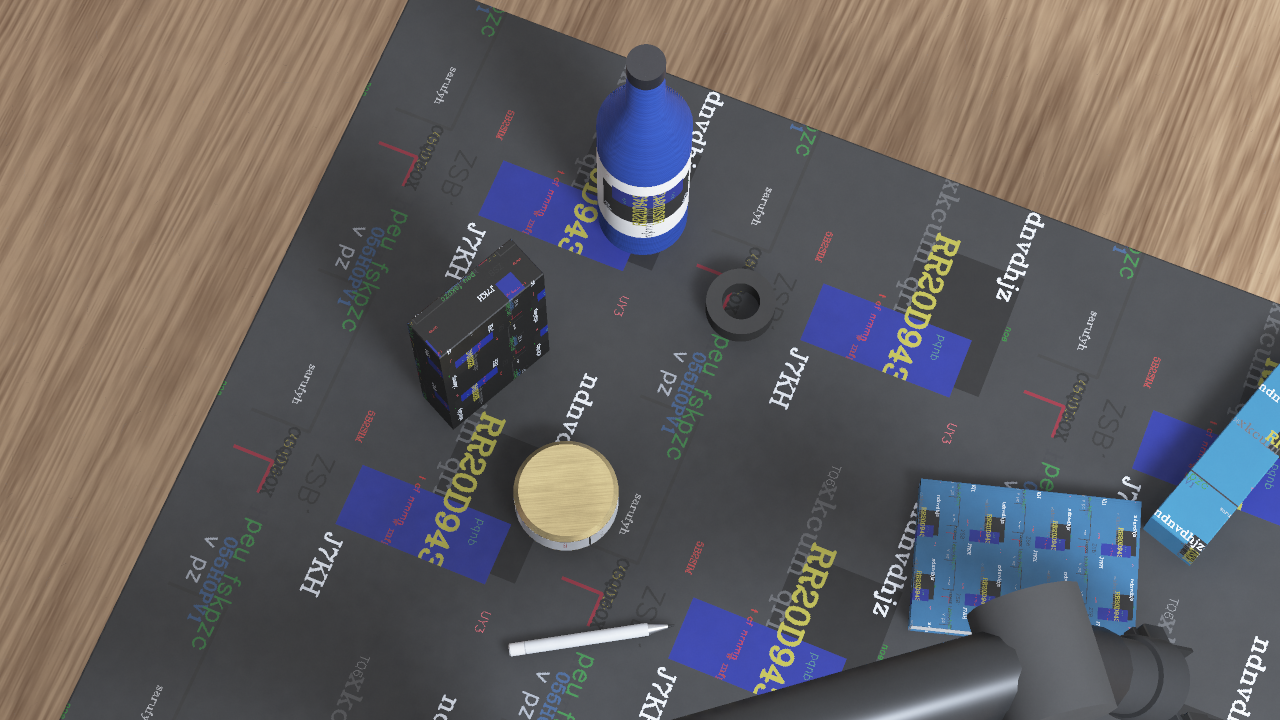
Are the camera and the pen located at [585, 638] separated by more than 280 centimetres?
=> No.
Are the camera and the book located at [1020, 551] separated by more than 500 centimetres?
=> No.
Are the camera and the spot at pixel [118, 590] separated by more than 200 centimetres?
=> Yes.
Are the camera and the can located at [566, 495] separated by more than 500 centimetres?
=> No.
Are the camera and the spot at pixel [1133, 557] separated by more than 500 centimetres?
=> No.
Are the camera and the bottle located at [643, 157] separated by more than 90 centimetres?
=> Yes.
What's the depth to the spot at pixel [1141, 21]? A rough figure will do. Say it as you would aloud.
=> Three hundred twenty-one centimetres.
For this image, determine the depth of the spot at pixel [1124, 399]. A rough figure will do. Say it as you would aloud.
=> Two hundred twenty-six centimetres.
